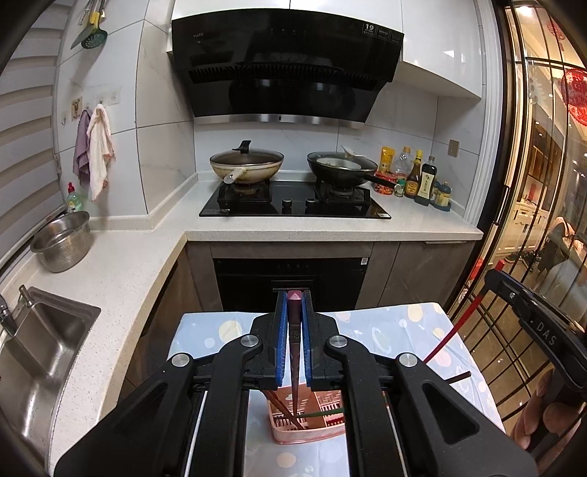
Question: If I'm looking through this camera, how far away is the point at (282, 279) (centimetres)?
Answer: 85.8 cm

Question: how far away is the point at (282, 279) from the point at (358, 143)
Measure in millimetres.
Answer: 864 mm

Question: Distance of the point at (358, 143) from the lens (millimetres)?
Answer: 1167 mm

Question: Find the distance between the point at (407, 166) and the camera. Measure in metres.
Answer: 1.149 m

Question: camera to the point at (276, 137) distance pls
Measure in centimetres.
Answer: 111.9 cm

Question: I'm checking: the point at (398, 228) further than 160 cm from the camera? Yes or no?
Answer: no

